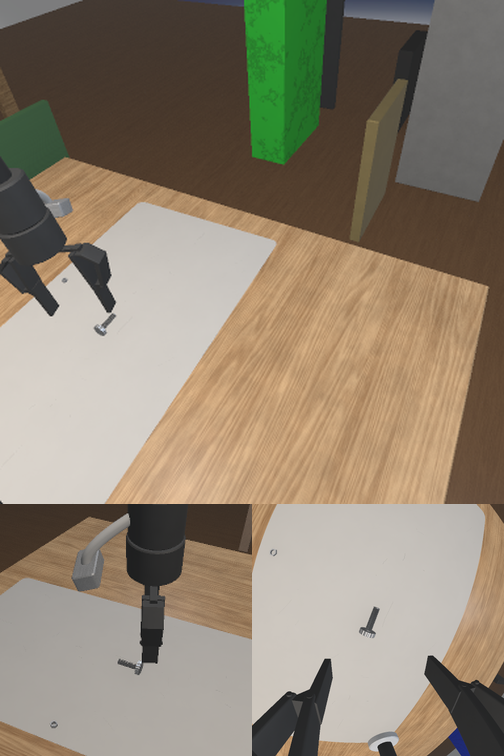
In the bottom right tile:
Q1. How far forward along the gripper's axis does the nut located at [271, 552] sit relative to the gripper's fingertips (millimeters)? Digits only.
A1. 53

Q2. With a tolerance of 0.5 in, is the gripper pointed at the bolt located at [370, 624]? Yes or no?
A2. no

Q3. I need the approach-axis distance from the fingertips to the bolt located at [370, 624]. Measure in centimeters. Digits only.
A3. 7.0

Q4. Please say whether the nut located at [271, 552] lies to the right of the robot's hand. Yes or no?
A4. no

